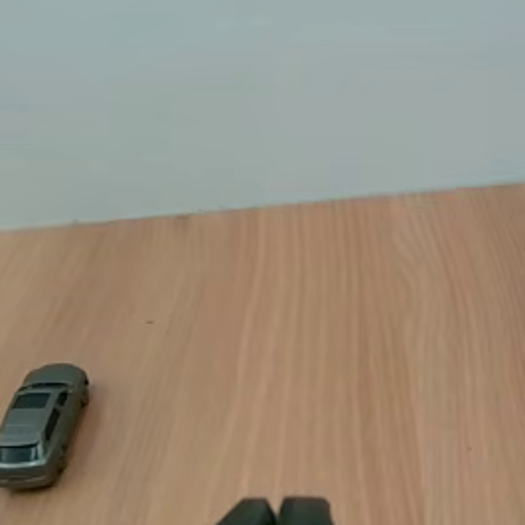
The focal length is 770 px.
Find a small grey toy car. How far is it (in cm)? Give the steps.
Position in the image: (38, 423)
Edges: (4, 414), (72, 439)
Apparent size = sqrt((72 - 4)**2 + (439 - 414)**2) = 72 px
Actual size ~ 2.8 cm
Distance = focal length * actual size / apparent size = 770 * 2.8 / 72 = 29.9 cm
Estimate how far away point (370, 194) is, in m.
0.481
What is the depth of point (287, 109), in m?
0.448
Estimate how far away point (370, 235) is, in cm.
44.0
